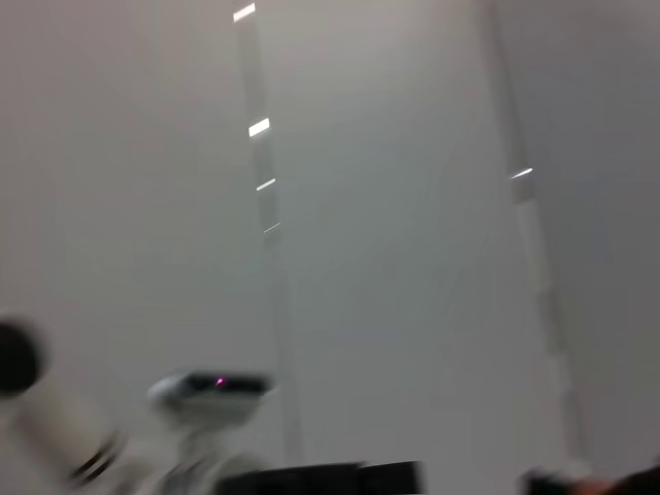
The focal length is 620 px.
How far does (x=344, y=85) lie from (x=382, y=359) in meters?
0.43

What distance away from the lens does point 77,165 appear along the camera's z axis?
2.884 feet

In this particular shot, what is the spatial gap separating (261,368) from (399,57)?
53.5 centimetres

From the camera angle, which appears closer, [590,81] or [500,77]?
[590,81]

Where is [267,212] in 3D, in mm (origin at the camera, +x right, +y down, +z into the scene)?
(-102, -53, 918)

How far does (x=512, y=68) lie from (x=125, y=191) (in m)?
0.63

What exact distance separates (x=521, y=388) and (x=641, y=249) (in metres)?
0.27

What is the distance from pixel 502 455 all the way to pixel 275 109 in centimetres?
61.0

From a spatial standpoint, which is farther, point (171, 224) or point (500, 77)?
point (500, 77)

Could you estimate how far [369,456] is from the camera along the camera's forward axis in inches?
34.48

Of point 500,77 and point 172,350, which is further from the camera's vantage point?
point 500,77

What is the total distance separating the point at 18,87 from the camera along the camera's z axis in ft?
2.90

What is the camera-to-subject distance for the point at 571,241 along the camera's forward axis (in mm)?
923

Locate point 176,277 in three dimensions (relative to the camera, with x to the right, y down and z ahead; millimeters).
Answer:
(-224, 41, 876)

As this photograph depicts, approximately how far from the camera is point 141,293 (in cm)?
86.3

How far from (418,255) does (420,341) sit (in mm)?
130

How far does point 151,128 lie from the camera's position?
91.0cm

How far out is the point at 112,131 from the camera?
899 millimetres

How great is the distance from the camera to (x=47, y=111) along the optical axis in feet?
2.90

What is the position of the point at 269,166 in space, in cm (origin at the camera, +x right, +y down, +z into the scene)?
(-10.1, -12.3, 93.3)

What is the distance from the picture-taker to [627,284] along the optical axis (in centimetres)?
82.4
